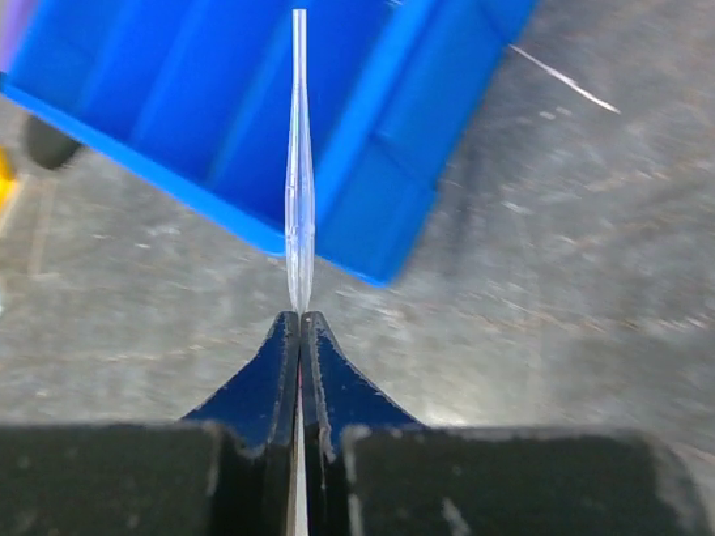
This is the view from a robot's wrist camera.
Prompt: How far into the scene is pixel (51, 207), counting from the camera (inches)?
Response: The z-distance from the camera to pixel (51, 207) is 19.1 in.

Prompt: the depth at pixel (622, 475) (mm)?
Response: The distance between the lens and pixel (622, 475) is 34 mm.

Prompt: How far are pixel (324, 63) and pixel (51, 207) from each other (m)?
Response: Pixel (324, 63) and pixel (51, 207) are 0.320 m apart.

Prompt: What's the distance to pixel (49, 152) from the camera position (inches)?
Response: Pixel (49, 152) sits 19.0 in from the camera.

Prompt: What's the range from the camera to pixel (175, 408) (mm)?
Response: The distance from the camera to pixel (175, 408) is 346 mm.

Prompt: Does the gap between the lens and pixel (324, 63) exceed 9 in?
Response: yes

